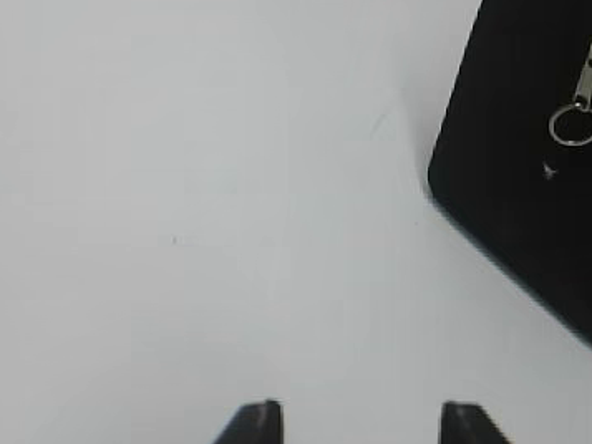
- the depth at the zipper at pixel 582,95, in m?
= 0.382
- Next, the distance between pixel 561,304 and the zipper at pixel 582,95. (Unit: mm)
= 116
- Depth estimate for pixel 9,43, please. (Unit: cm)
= 63.9
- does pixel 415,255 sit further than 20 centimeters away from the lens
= yes
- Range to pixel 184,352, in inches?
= 17.1
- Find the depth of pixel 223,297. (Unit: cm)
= 45.9
